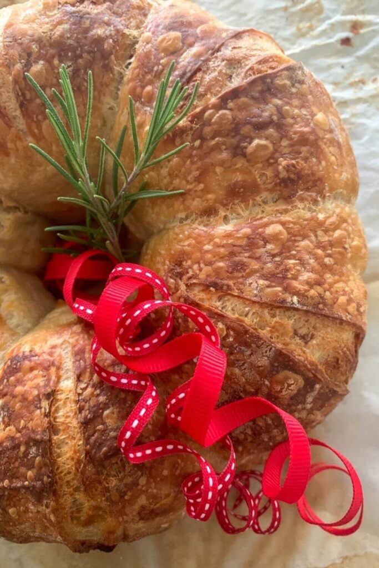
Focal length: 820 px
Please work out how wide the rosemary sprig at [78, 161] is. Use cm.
6.5 cm

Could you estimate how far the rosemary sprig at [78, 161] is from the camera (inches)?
13.0 in

